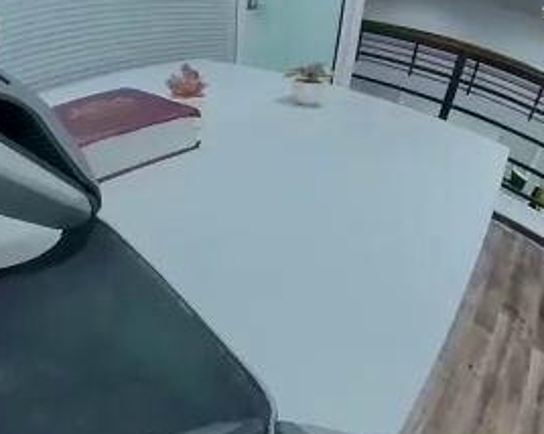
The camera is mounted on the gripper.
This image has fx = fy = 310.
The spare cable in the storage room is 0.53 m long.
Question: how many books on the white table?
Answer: One.

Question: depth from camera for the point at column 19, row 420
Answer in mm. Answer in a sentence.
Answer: The point at column 19, row 420 sits 102 millimetres from the camera.

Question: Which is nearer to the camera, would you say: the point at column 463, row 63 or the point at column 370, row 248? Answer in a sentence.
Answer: Of the point at column 463, row 63 and the point at column 370, row 248, the shallower in depth is the point at column 370, row 248.

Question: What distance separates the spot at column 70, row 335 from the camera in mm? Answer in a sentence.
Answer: The distance between the lens and the spot at column 70, row 335 is 132 millimetres.

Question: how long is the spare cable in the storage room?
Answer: The spare cable is 0.53 m long.

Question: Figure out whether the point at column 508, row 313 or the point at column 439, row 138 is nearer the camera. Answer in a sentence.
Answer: Checking the point at column 439, row 138 against the point at column 508, row 313, the one with less depth is the point at column 439, row 138.

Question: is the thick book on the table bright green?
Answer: No, it's dark red.

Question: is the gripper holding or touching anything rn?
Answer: I can't see it holding anything in this view.

